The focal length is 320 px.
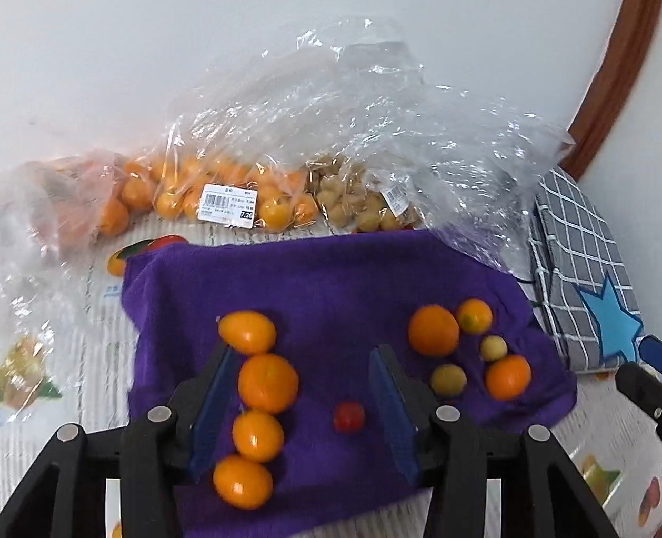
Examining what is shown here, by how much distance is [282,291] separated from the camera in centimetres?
27.2

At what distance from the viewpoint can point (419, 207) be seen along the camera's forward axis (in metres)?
0.31

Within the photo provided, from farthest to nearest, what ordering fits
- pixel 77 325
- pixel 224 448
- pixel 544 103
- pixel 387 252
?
pixel 544 103, pixel 387 252, pixel 77 325, pixel 224 448

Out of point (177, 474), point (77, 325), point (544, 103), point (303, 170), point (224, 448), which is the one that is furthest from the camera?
point (544, 103)

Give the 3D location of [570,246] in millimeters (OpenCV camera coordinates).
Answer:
(334, -31, 359)

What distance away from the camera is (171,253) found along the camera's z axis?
235mm

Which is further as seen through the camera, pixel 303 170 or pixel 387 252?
pixel 303 170

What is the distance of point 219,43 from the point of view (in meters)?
0.26

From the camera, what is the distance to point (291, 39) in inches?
10.75

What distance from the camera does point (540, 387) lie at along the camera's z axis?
0.24 meters

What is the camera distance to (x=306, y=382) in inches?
8.94

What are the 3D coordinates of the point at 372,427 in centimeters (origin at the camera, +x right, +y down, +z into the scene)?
(3.2, 11.4, 21.4)

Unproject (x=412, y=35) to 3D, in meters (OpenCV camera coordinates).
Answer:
(0.103, -0.274, 0.302)

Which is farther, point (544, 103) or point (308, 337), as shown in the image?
point (544, 103)

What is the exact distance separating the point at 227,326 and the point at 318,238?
0.11m

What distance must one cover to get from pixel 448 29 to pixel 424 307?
0.34m

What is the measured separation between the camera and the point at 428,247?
0.31m

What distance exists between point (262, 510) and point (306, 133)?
339mm

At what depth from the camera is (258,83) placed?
0.949 feet

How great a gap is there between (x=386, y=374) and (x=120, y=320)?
23.1cm

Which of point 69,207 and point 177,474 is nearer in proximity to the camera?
point 177,474

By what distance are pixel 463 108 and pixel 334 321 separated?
223mm

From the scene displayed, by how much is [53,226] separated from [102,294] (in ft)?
0.25
